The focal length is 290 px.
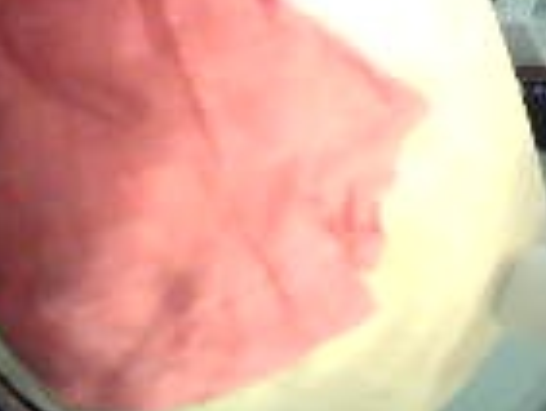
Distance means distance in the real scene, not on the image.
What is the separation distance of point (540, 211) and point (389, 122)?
0.423m

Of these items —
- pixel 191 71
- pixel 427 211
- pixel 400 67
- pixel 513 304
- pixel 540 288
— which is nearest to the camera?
pixel 191 71

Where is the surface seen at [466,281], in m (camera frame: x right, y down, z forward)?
(0.239, 0.125, 0.361)

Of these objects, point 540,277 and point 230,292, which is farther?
point 540,277

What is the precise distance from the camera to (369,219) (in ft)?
0.732

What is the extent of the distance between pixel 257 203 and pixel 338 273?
0.079 metres

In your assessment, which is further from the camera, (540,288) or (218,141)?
(540,288)

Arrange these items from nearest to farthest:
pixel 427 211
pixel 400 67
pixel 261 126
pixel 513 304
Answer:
1. pixel 261 126
2. pixel 400 67
3. pixel 427 211
4. pixel 513 304

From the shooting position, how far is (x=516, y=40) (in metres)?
0.713

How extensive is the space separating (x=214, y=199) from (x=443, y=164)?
0.225 metres

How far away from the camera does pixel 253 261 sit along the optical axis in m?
0.154

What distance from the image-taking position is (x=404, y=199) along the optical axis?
0.261m

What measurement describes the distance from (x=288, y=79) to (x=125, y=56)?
8.3cm

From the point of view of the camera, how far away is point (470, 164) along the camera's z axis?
27.7cm

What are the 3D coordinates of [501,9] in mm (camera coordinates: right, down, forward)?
(869, -691, 702)

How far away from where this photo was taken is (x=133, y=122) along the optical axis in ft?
0.432

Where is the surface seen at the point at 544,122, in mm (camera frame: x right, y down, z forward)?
(1188, -245, 915)

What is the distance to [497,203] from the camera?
1.070ft

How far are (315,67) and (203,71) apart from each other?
0.070 m

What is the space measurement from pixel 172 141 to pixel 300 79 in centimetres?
7.7

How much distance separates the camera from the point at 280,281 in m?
0.169

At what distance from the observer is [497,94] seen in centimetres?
25.4

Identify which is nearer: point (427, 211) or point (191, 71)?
point (191, 71)
